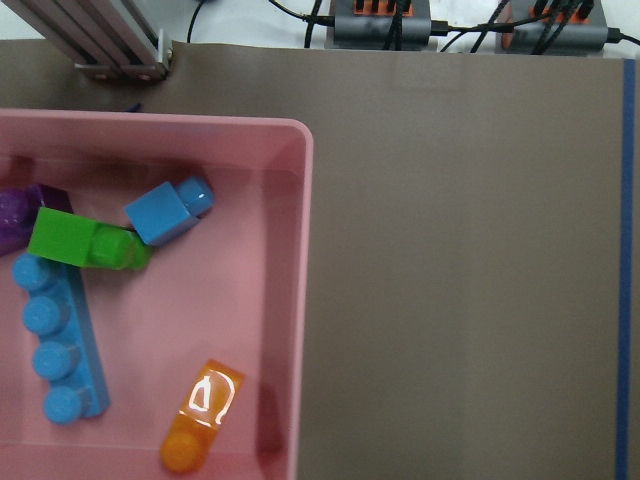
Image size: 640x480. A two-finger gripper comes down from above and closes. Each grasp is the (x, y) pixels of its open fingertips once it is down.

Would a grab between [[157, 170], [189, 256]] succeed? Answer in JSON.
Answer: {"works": false, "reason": "blocked"}

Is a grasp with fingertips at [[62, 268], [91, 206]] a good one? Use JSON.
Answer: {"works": true}

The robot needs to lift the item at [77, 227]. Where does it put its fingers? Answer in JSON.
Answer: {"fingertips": [[96, 191], [127, 294]]}

